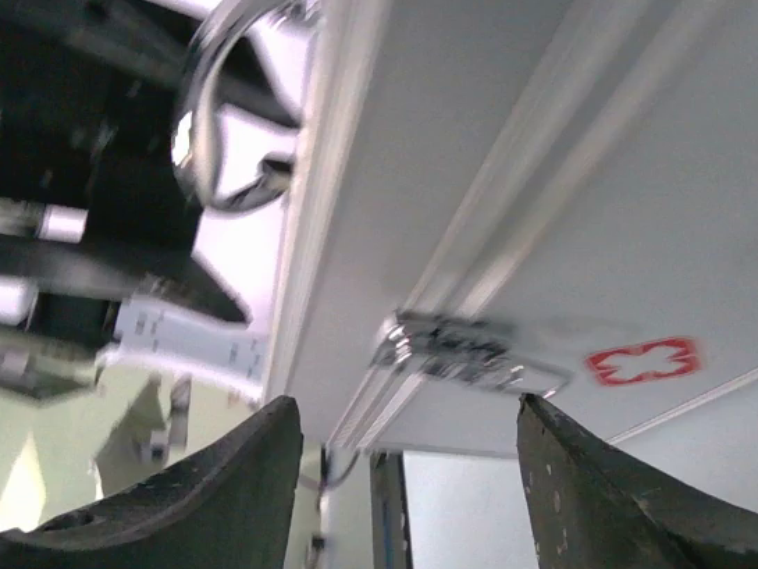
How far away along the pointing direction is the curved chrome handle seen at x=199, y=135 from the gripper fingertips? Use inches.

approx. 3.1 in

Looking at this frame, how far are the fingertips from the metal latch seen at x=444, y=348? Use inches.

approx. 0.9 in

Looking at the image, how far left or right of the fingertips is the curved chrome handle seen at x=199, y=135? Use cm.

left 6.4 cm

